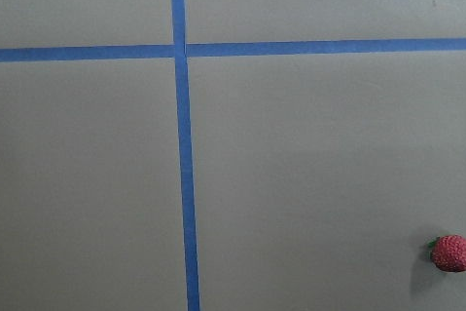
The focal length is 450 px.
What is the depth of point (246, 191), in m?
0.36
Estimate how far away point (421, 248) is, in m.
0.38
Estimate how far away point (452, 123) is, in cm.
37.0
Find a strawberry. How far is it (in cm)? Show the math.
Location: (452, 254)
Edge pixels: (451, 235), (451, 271)
Span in pixels = 271 - 235 = 36 px
Physical span ≈ 2.9 cm
Depth = focal length * physical span / span in pixels = 450 * 2.9 / 36 = 36.2 cm
